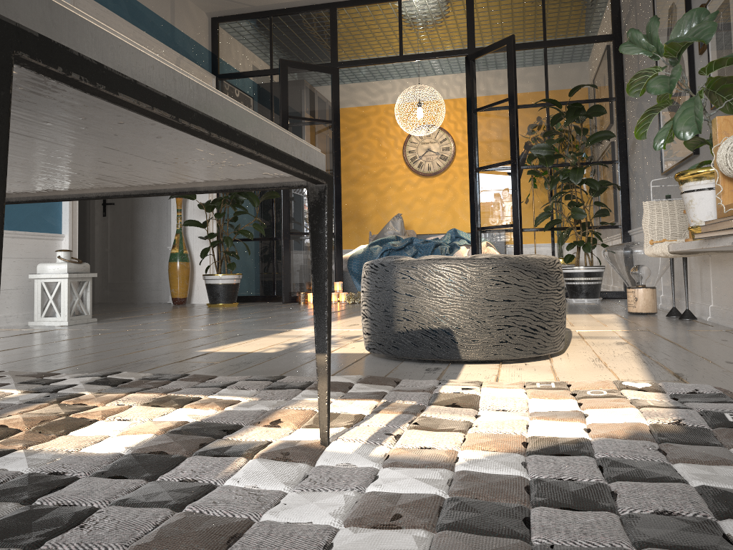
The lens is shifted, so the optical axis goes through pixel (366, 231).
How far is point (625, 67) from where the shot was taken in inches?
220

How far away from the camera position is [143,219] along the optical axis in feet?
23.0

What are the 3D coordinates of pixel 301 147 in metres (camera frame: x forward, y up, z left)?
(0.94, 0.13, 0.10)

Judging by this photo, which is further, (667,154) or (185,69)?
(185,69)

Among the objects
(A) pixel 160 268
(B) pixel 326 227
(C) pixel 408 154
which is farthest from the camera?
(C) pixel 408 154

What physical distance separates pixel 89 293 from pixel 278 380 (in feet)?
9.75

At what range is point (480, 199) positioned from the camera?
5851mm

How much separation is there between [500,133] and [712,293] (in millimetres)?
2718

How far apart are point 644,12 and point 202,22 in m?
4.19

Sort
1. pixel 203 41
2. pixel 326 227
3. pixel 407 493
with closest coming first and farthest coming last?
pixel 407 493 < pixel 326 227 < pixel 203 41

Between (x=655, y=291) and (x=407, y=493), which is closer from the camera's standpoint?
(x=407, y=493)

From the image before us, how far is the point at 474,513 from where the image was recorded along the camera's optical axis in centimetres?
73

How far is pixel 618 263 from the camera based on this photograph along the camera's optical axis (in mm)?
3763

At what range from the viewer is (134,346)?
2.69m

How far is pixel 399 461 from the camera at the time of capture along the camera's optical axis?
942mm

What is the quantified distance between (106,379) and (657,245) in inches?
99.3

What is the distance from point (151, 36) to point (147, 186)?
4.89 m

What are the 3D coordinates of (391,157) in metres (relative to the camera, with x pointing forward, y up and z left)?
(8.89, 1.04, -0.35)

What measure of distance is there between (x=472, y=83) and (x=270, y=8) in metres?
2.23

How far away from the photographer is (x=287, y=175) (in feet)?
3.27

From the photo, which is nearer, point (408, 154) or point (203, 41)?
point (203, 41)

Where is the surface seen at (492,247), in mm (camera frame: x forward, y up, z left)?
(5702, -142, -1137)

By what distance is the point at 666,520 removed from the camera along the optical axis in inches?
28.1
